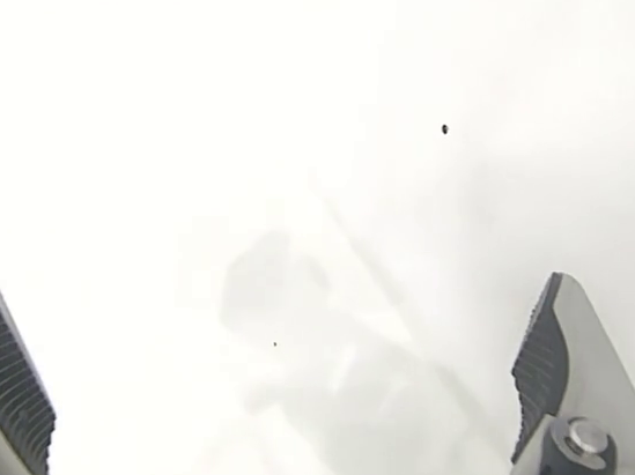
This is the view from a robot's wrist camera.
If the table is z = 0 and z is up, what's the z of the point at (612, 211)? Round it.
0 centimetres
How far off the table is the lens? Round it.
15 centimetres
